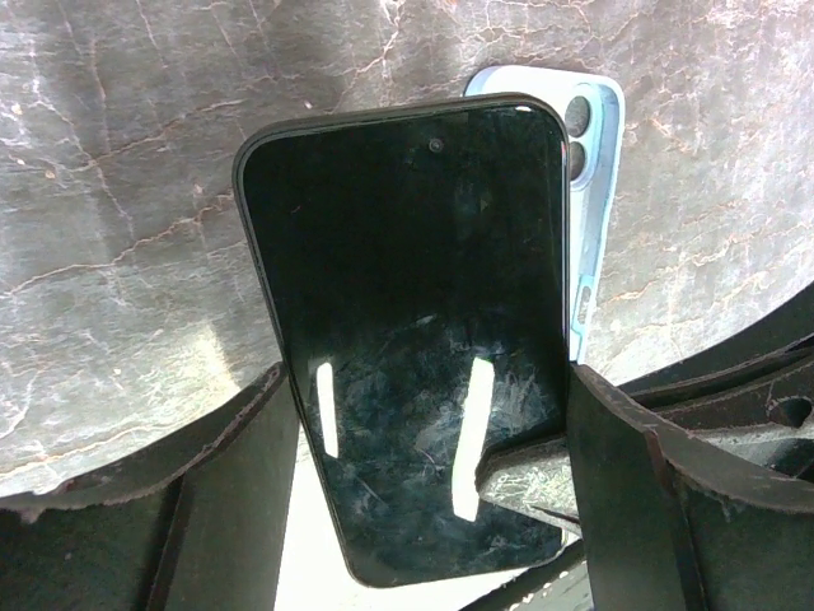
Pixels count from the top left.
sideways alignment to the black phone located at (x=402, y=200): left 7 mm
forward end effector travel left to the black phone: 14 mm
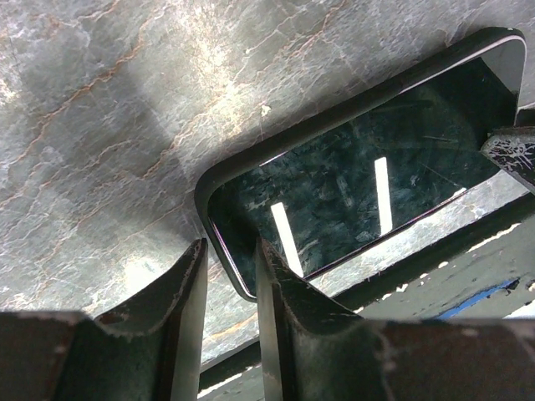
sideways alignment to the phone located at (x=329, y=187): right 41 mm
forward end effector travel left to the phone: 18 mm
